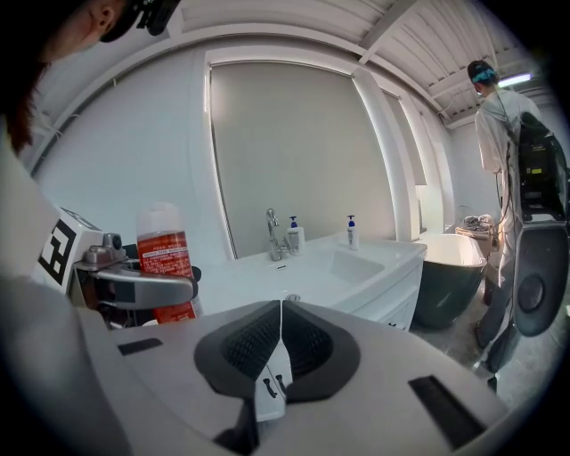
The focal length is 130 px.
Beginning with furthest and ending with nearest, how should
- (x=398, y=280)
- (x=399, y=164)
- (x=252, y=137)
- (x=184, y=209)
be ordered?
(x=399, y=164), (x=252, y=137), (x=184, y=209), (x=398, y=280)

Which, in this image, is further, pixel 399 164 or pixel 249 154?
pixel 399 164

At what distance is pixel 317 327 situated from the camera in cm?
6.7

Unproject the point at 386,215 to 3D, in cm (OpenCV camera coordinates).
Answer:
(95.7, -13.8, 109.9)

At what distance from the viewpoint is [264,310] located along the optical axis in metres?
0.089

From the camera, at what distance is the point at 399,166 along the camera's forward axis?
0.957 meters

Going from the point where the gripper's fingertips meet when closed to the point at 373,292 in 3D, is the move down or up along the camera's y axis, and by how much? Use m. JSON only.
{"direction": "down", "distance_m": 0.099}

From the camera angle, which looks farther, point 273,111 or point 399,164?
point 399,164

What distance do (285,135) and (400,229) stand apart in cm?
136.1

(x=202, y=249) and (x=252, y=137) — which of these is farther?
(x=252, y=137)

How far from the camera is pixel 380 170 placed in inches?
41.26

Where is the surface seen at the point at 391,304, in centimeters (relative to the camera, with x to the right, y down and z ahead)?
(32.8, 22.8, 32.1)

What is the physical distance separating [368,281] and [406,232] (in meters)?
1.277

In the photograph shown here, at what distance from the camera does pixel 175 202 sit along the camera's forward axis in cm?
55.8

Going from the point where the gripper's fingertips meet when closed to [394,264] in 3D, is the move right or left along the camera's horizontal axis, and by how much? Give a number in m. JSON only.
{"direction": "right", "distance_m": 0.324}

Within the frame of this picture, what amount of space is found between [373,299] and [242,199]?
77.2cm

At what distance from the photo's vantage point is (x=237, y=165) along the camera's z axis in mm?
744

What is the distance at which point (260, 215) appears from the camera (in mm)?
807

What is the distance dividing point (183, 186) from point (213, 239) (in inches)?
12.24

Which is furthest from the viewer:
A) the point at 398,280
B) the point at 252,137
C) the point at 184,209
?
the point at 252,137

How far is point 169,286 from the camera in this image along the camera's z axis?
0.089 meters

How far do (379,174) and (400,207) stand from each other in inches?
15.41

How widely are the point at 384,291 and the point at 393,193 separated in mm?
1243

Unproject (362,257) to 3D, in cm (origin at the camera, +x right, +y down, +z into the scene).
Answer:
(30.7, 10.9, 49.0)

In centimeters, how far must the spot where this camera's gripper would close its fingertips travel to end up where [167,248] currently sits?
12.1

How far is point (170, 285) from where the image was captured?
0.090 meters

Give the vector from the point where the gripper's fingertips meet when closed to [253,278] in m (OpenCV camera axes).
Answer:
(-0.127, 0.148, 0.434)
